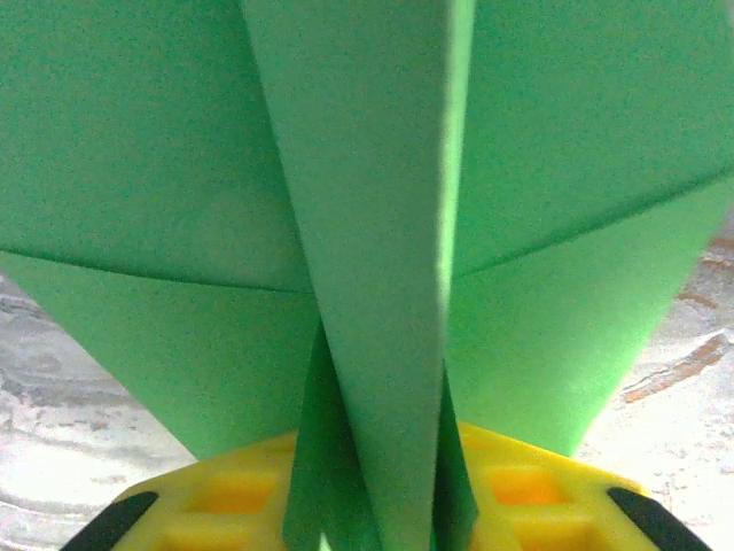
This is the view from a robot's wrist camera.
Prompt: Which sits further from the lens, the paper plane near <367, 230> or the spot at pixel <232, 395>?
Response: The farther one is the spot at pixel <232, 395>.

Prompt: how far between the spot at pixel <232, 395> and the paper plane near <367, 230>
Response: roughly 51 mm

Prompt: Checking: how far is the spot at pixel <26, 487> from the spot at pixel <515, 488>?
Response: Straight line: 94 mm.

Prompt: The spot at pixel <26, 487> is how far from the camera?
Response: Estimated at 89 mm.

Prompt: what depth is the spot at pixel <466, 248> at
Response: Approximately 80 mm.

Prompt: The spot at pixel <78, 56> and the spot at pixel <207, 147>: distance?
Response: It's about 21 mm.

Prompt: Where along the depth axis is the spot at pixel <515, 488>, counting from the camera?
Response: 71 mm or so.

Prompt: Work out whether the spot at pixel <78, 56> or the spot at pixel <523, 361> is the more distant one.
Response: The farther one is the spot at pixel <523, 361>.

